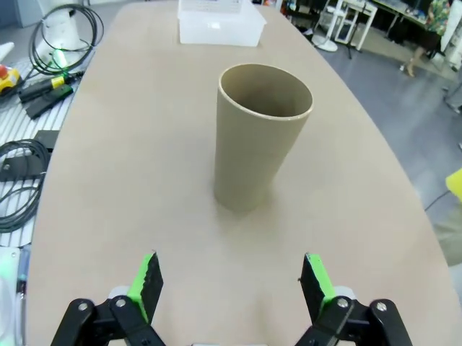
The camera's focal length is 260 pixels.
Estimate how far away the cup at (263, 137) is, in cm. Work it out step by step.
Physical size ≈ 7.3 cm
Edges: (216, 136), (295, 139)
Apparent size = √((295 - 216)² + (139 - 136)²) = 79 px
Depth = focal length · physical size / apparent size = 260 · 7.3 / 79 = 24.0 cm
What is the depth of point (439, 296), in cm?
27.5
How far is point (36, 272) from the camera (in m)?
0.234
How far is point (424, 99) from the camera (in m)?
2.563
